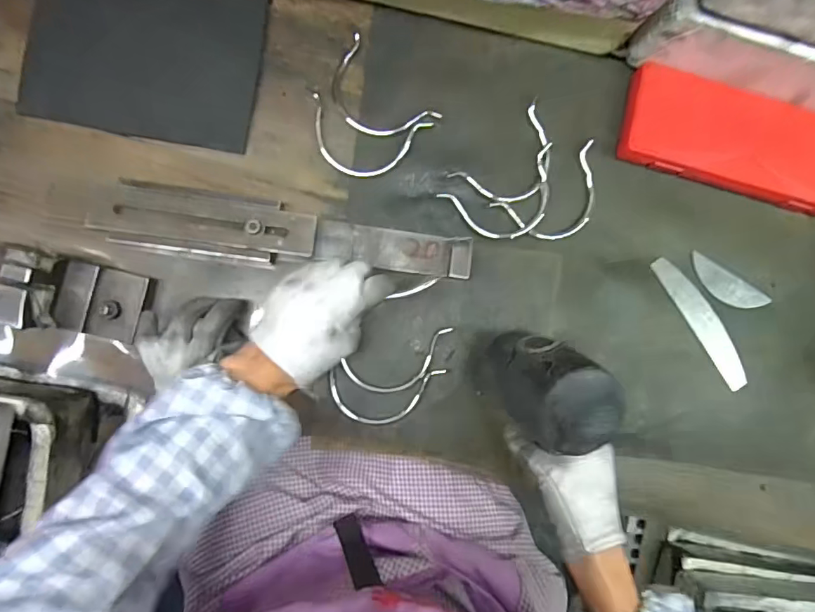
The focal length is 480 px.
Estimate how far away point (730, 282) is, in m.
0.51
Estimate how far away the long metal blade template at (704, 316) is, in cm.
50.6
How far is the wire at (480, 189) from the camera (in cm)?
48.3
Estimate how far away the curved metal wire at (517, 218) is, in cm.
48.9
